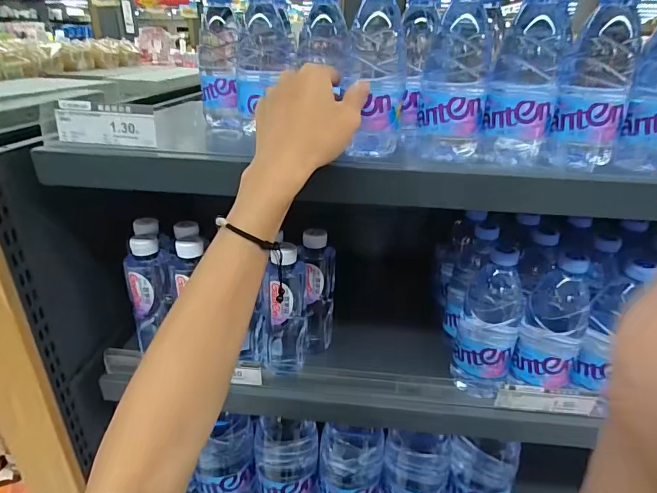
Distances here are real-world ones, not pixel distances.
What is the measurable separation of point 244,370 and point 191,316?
0.25 metres

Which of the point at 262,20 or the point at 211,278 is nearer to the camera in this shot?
the point at 211,278

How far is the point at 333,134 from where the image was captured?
33.6 cm

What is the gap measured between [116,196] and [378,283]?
476mm

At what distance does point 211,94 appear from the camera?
0.53 metres

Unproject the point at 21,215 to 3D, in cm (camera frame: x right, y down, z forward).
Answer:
(-33.9, -3.4, 45.8)

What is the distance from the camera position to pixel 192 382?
29.8 centimetres

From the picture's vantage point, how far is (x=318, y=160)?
33.0 centimetres

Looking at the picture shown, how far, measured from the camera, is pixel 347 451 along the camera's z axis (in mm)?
623

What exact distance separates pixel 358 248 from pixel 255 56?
43.6 cm

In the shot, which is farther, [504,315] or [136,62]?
[136,62]

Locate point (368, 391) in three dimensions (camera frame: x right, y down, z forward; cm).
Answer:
(5.1, 18.7, 53.6)

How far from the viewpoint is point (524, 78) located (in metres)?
0.39

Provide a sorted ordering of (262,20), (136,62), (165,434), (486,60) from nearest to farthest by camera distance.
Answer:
(165,434) → (486,60) → (262,20) → (136,62)

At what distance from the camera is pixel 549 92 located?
38.4 cm

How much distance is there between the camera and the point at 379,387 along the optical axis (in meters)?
0.53

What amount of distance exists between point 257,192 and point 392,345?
1.612ft

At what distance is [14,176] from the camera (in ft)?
1.47

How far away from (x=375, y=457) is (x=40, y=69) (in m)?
0.98

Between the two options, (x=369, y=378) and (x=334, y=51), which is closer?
(x=334, y=51)

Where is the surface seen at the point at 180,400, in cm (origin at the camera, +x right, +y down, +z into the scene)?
(-10.4, 10.8, 29.1)

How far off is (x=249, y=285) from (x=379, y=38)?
0.863ft

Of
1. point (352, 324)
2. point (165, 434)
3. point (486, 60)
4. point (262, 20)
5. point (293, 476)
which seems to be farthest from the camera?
point (352, 324)
